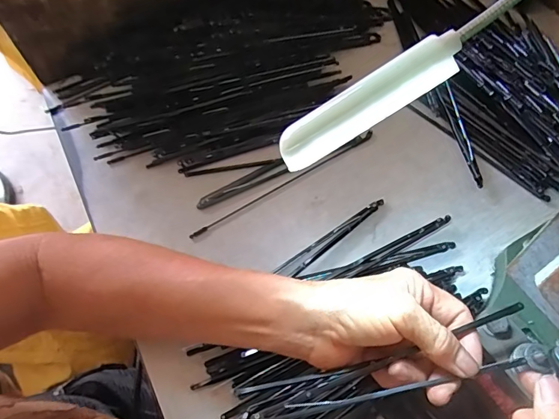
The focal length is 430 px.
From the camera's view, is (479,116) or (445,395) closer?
(445,395)

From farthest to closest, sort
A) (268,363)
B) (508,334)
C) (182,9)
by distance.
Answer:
(182,9)
(268,363)
(508,334)

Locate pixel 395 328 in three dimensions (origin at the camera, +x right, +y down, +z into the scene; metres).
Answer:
(0.066, 0.067, 0.238)

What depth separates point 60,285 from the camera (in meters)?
0.288

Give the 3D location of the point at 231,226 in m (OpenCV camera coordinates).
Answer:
(-0.042, 0.015, 0.388)

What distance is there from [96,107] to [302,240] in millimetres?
254

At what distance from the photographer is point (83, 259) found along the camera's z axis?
297 mm

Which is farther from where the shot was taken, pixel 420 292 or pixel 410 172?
pixel 410 172

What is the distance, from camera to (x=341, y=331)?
9.56 inches

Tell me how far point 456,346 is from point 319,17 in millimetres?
401

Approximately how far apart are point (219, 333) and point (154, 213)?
16.9 centimetres

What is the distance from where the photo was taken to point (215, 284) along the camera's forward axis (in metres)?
0.274

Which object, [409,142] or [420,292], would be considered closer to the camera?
[420,292]

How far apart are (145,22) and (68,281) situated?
29.9cm

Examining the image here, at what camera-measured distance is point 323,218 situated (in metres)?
0.381

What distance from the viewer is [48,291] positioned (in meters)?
0.290

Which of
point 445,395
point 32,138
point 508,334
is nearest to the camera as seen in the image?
point 445,395

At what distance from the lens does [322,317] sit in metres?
0.244

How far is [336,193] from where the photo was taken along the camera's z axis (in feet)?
1.302

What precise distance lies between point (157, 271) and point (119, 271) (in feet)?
0.080

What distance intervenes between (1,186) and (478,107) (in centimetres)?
147.8

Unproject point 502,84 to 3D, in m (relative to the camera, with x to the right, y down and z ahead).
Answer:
(0.230, -0.129, 0.424)

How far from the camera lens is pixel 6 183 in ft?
4.657
